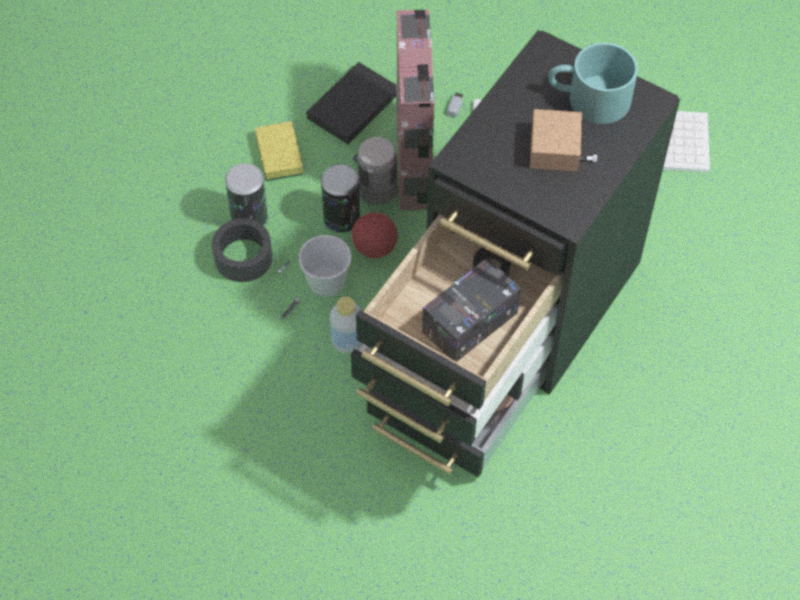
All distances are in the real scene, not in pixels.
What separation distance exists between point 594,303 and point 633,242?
0.421ft

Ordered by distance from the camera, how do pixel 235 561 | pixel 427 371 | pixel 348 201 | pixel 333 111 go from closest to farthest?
pixel 427 371 < pixel 235 561 < pixel 348 201 < pixel 333 111

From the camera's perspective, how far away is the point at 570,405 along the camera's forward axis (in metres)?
2.571

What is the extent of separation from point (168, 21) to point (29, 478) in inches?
38.76

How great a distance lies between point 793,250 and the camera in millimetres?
2734

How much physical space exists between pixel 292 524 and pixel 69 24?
3.758 feet

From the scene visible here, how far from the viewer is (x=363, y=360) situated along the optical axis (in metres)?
2.314

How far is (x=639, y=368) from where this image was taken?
2.608m

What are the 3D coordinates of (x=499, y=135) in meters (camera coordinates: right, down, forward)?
(0.147, -0.244, 2.299)

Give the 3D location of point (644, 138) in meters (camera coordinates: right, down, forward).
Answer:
(0.362, -0.239, 2.296)

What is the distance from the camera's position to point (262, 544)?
243.9 centimetres

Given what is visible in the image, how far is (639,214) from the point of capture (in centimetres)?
249.7

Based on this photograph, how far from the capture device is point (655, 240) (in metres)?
2.745

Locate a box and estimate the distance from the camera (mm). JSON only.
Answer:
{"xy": [470, 310], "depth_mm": 2257}

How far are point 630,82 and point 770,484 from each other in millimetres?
708

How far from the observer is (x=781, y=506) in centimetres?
247.6

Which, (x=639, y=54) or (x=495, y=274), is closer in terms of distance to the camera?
(x=495, y=274)

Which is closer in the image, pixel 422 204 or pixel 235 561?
pixel 235 561
